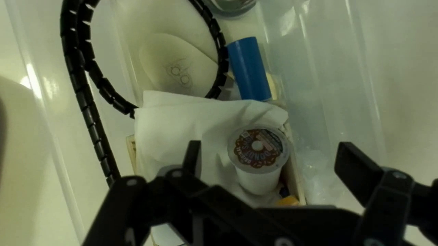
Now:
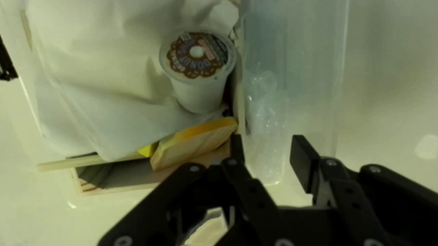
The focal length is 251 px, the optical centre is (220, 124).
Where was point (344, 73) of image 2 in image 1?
[378, 138]
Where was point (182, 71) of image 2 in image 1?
[249, 163]
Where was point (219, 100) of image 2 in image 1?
[276, 182]
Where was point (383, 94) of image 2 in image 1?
[421, 152]
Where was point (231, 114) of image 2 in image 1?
[288, 193]
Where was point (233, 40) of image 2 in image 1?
[283, 132]
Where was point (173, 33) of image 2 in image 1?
[235, 133]
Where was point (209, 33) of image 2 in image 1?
[263, 128]
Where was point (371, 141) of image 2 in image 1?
hidden
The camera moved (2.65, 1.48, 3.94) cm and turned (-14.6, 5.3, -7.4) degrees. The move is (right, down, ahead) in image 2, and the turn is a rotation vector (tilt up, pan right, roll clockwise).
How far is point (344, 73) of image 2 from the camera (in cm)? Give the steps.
In image 1: (378, 138)
Lens distortion: small
Without the rotation = (378, 138) rotated by (14.6, -5.3, 7.4) degrees = (349, 93)
Parallax in y = 93 - 73 = 20 px
Pixels from centre = 93 - 124 = -31 px
Depth = (focal length · move down - pixels from centre · move ahead) / parallax = (251 · 1.48 - (-31) · 3.94) / 20 = (371.48 - (-122.14)) / 20 = 493.62 / 20 = 24.7 cm
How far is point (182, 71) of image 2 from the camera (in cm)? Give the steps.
In image 1: (249, 163)
Lens distortion: small
Without the rotation = (249, 163) rotated by (14.6, -5.3, 7.4) degrees = (224, 101)
Parallax in x = 224 - 182 = 42 px
Pixels from centre = 224 - 220 = 4 px
Depth = (focal length · move right - pixels from centre · move ahead) / parallax = (251 · 2.65 - 4 · 3.94) / 42 = (665.15 - 15.76) / 42 = 649.39 / 42 = 15.5 cm
